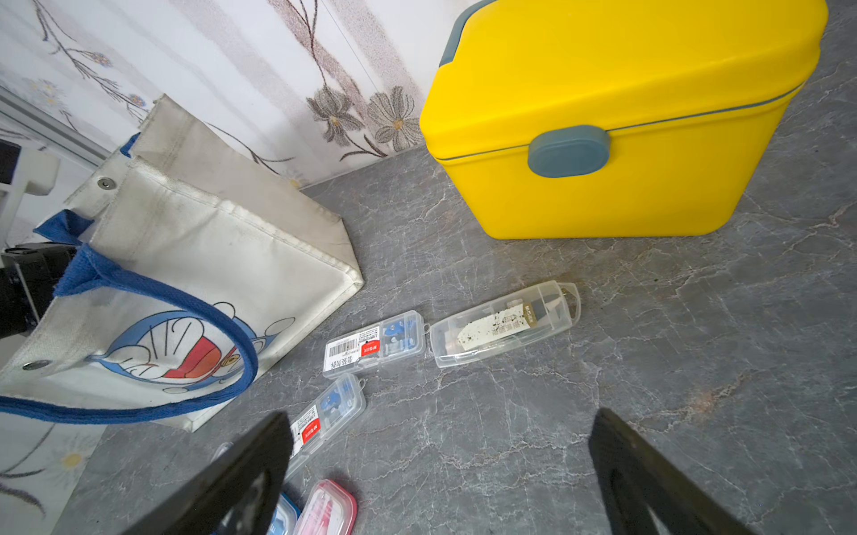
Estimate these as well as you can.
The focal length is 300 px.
If the image were rotated a full 360 degrees, which side would the canvas bag near 212,268 be on, left or right?
left
Which side edge of the image is the yellow box near 602,114 close to, left or right?
right
